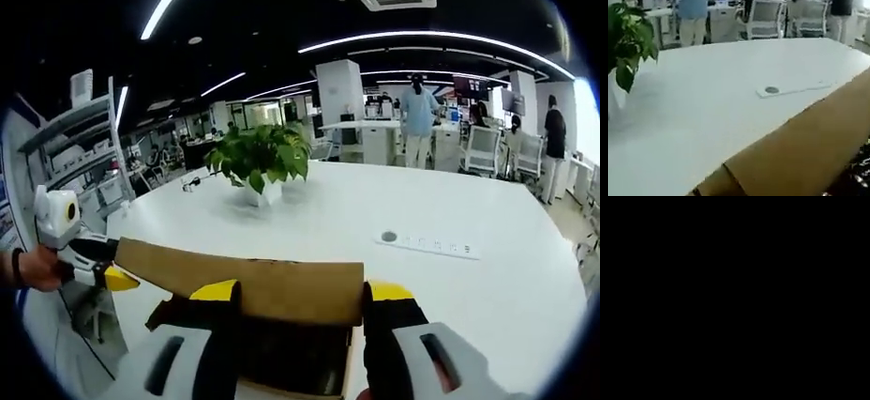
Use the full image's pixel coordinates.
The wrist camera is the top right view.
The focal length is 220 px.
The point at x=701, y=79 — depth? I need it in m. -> 0.694 m or so.
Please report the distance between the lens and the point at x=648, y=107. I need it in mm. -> 544 mm from the camera.
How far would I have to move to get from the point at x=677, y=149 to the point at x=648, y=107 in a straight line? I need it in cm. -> Best guess: 20.1 cm.
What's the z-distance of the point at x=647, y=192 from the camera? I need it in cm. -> It's about 31.2 cm away.
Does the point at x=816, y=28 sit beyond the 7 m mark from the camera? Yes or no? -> No.
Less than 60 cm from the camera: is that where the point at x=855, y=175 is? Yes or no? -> Yes.
